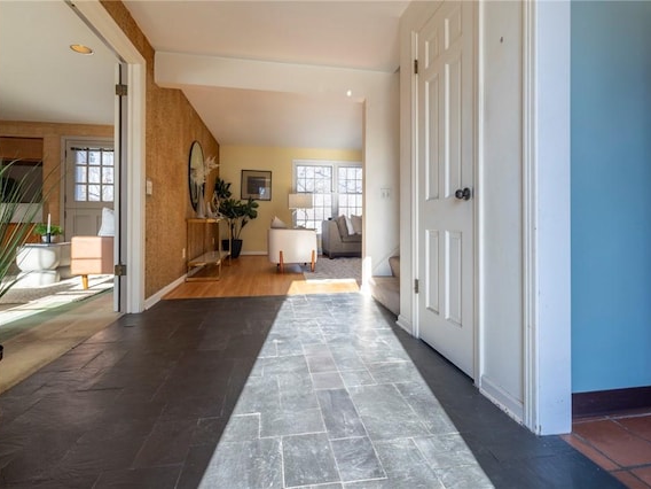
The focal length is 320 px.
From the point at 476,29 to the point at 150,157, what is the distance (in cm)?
267

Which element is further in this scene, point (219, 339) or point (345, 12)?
point (345, 12)

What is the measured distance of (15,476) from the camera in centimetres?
92

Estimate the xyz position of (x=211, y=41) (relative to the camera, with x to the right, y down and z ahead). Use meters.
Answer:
(-1.03, -1.82, 2.88)

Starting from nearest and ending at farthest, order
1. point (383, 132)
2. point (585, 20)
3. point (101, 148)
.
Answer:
1. point (585, 20)
2. point (383, 132)
3. point (101, 148)

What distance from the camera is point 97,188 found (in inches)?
221

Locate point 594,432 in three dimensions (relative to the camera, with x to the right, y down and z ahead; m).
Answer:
(0.96, 0.67, 1.19)

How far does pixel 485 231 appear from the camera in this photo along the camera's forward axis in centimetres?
142

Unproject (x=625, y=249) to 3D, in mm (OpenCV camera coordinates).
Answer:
(1173, 20, 1304)

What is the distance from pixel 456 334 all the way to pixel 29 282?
15.4ft

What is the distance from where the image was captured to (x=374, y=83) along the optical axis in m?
3.46

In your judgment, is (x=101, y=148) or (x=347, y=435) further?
(x=101, y=148)

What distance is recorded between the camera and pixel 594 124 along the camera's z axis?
127 cm

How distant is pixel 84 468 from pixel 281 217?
6.55 meters

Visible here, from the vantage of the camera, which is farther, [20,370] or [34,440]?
[20,370]

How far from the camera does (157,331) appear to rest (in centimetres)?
221

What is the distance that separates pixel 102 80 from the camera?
3929mm

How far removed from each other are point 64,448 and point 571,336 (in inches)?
72.6

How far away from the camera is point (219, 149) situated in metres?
6.90

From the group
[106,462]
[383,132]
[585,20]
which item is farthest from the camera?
[383,132]

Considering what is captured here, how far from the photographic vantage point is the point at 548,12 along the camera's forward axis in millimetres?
1127

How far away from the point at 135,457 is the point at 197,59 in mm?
3303

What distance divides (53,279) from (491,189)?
4.87 metres
